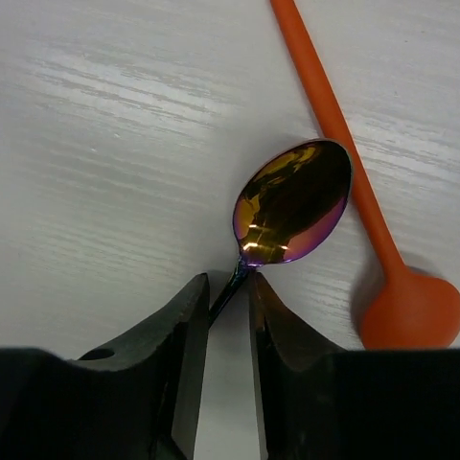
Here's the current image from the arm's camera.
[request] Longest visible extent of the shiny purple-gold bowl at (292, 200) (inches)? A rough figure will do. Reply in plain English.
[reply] At full length, the shiny purple-gold bowl at (292, 200) measures close to 2 in.
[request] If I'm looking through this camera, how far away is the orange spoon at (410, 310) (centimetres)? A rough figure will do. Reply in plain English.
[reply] The orange spoon at (410, 310) has a depth from the camera of 14 cm.
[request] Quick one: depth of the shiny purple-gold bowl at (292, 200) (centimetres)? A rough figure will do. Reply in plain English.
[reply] In camera coordinates, the shiny purple-gold bowl at (292, 200) has a depth of 12 cm.
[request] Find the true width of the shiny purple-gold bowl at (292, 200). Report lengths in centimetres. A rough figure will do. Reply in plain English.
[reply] The real-world width of the shiny purple-gold bowl at (292, 200) is close to 3 cm.
